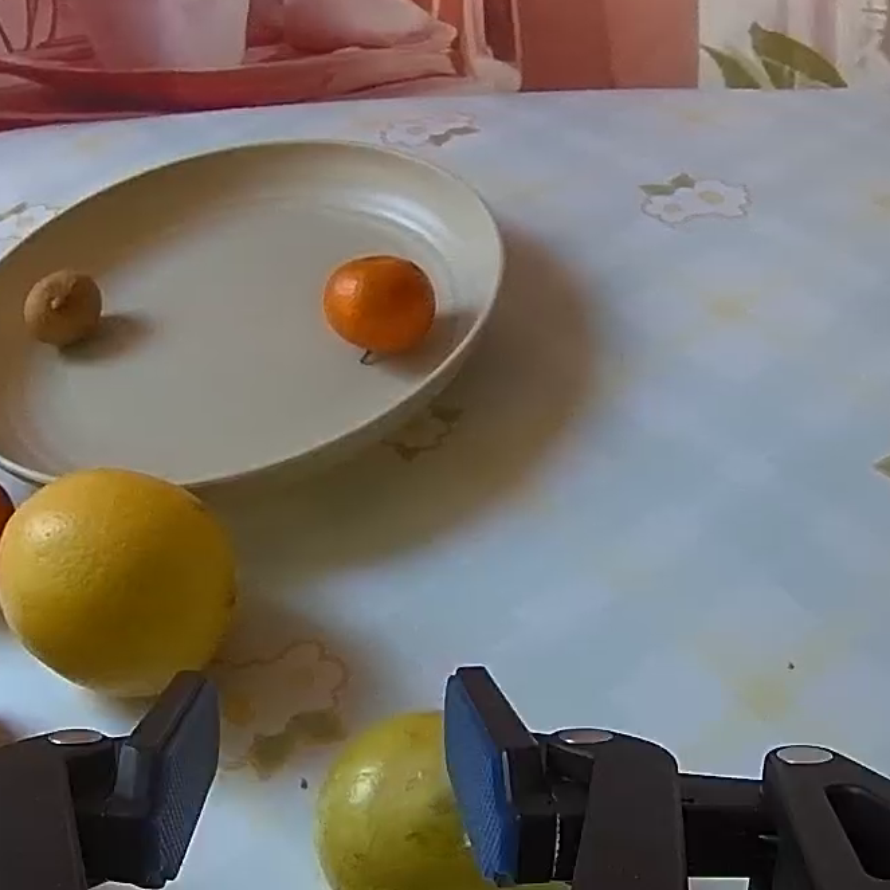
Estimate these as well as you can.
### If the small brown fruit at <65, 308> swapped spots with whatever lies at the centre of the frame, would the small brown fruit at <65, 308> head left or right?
Right.

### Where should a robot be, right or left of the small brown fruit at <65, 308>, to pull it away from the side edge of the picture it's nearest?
Right.

